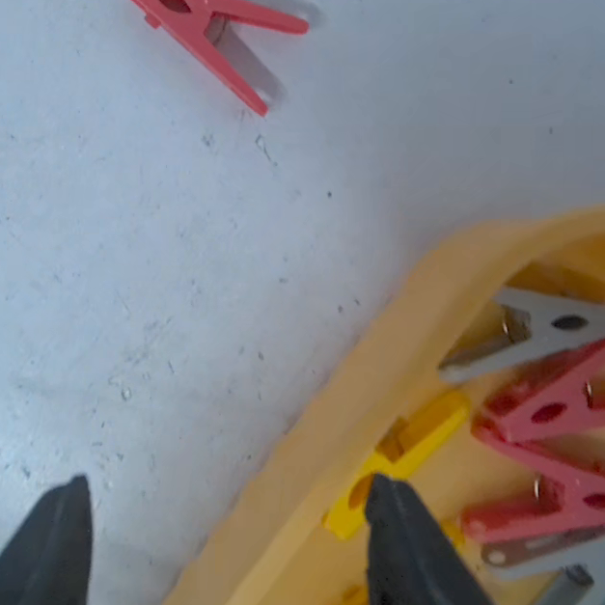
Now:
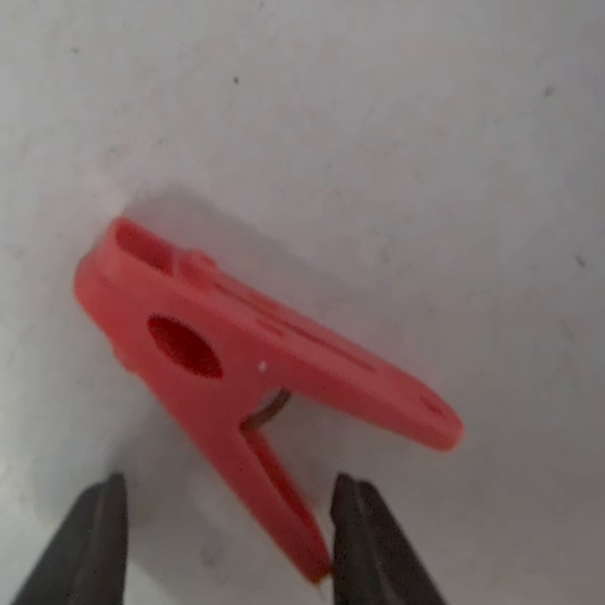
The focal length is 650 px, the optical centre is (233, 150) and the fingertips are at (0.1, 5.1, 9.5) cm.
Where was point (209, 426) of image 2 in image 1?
[189, 36]
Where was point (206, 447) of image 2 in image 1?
[189, 46]
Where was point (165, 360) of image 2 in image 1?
[164, 9]
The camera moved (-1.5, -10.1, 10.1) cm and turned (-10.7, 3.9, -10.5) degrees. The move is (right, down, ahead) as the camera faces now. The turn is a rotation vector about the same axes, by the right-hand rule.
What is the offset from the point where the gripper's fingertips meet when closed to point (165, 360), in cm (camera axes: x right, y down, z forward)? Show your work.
Match in image 1: (164, 9)
Lens distortion: small, but non-square pixels can throw off triangulation
Estimated depth ~ 8.2 cm
Right of the camera ~ -0.9 cm
Down from the camera ~ 2.5 cm
From the fingertips = (right, down, depth) - fingertips = (-0.9, 2.5, 8.2) - (0.1, 5.1, 9.5) = (-1.0, -2.6, -1.3) cm
Between the fingers? no
